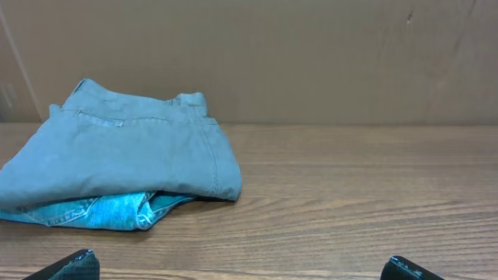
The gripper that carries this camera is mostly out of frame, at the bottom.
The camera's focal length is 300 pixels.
Prompt: What is the depth value of the grey cloth located at (119, 143)?
A: 0.369 meters B: 0.170 meters C: 0.542 meters D: 0.251 meters
Response: A

Prompt: Could you tell me how far to the left or right the grey cloth located at (119, 143) is from the fingers?
A: left 0.153 meters B: right 0.153 meters
Response: A

